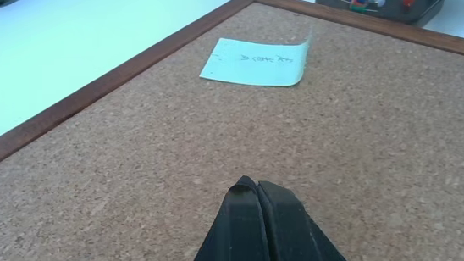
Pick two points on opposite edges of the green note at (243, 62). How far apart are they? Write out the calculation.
Actual size ≈ 6.5 cm
Edge pixels: (207, 62), (305, 62)
Size in the image = 305 - 207 = 98 px
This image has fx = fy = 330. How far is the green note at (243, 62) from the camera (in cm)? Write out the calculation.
Distance from the camera = focal length * actual size / size in the image = 330 * 6.5 / 98 = 21.9 cm
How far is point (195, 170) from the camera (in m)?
0.16
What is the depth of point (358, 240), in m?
0.13
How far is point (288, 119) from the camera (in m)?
0.18
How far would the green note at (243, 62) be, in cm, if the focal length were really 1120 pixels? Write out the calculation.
Distance from the camera = focal length * actual size / size in the image = 1120 * 6.5 / 98 = 74.3 cm
